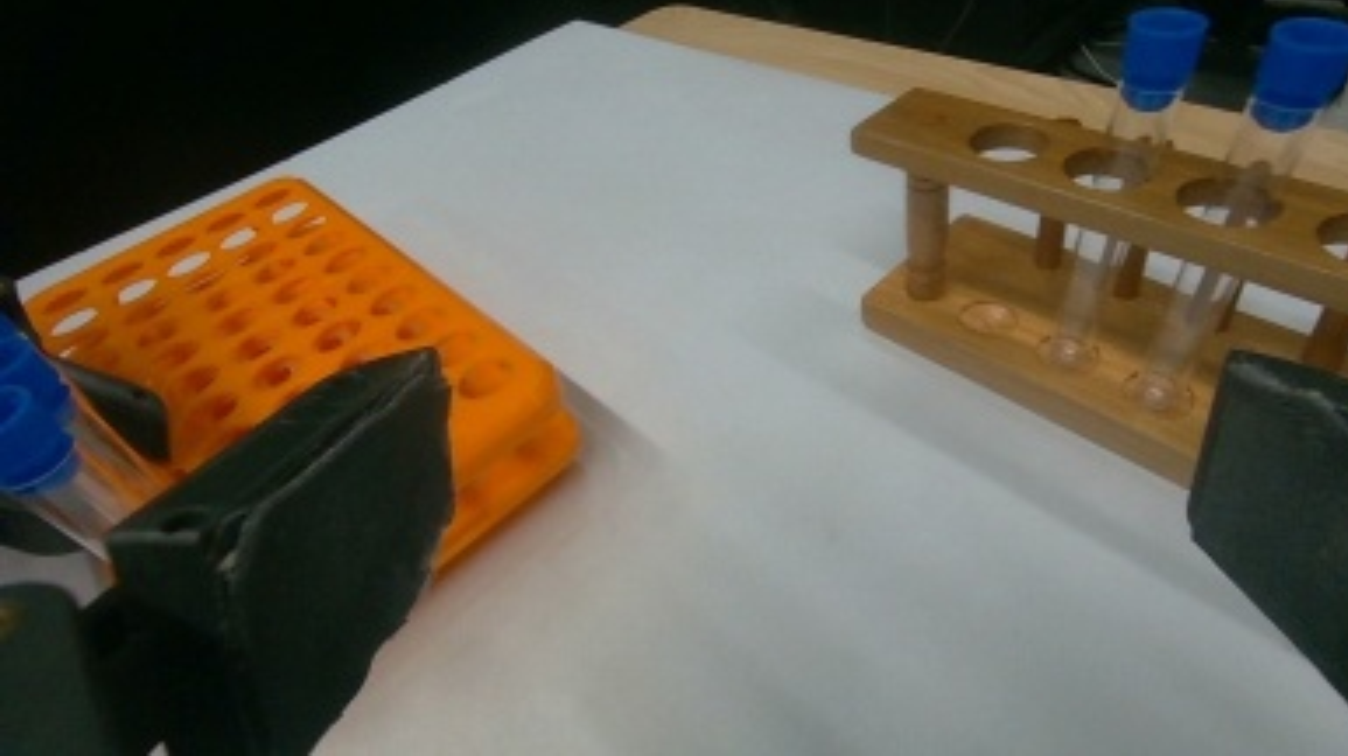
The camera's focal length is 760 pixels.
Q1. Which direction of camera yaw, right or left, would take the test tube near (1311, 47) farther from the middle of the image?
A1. left

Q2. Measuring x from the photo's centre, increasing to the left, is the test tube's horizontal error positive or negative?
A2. negative

